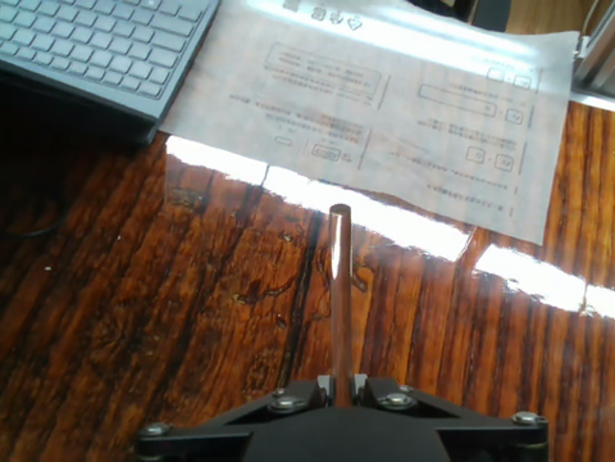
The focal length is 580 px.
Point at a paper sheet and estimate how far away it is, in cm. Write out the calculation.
Position in the image: (404, 104)
Edges: (192, 70), (560, 138)
Span in the image = sqrt((560 - 192)^2 + (138 - 70)^2) = 374 px
Actual span ≈ 34.2 cm
Distance from the camera = focal length * actual span / span in the image = 580 * 34.2 / 374 = 53.0 cm
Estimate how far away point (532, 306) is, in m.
0.46
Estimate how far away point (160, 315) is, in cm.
43.5
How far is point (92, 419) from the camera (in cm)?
40.1
